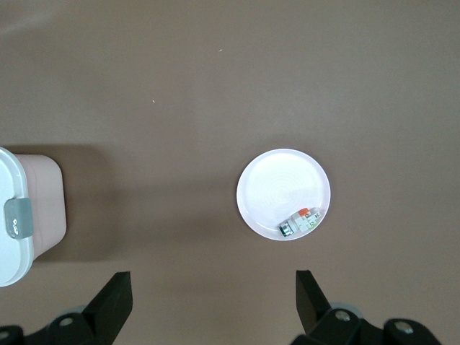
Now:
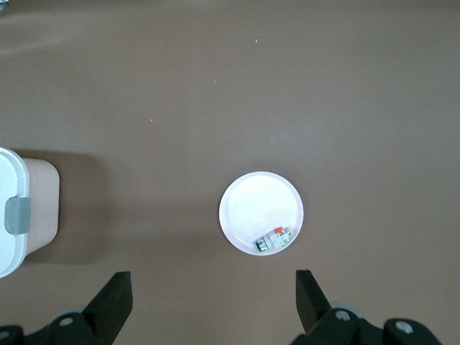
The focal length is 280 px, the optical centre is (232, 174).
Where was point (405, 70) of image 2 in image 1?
[446, 13]
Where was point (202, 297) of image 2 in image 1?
[226, 288]
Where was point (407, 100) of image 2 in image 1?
[448, 51]
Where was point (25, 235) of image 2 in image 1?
[30, 238]
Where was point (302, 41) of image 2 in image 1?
out of view
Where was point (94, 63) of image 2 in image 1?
[84, 42]
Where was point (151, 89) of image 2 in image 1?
[149, 65]
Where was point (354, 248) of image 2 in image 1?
[389, 226]
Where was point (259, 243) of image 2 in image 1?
[283, 227]
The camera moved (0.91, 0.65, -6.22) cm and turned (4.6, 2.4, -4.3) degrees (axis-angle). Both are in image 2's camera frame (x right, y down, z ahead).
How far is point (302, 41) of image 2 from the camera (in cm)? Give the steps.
In image 1: out of view, so can't triangulate
Depth by eye ≈ 61.3 cm
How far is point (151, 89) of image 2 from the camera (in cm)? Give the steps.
In image 1: (149, 65)
Lens distortion: small
With the camera's turn undone = (149, 65) rotated by (-4.6, -2.4, 4.3) degrees = (146, 83)
Disparity in y = 83 - 89 = -6 px, too small to triangulate
Depth by eye ≈ 62.7 cm
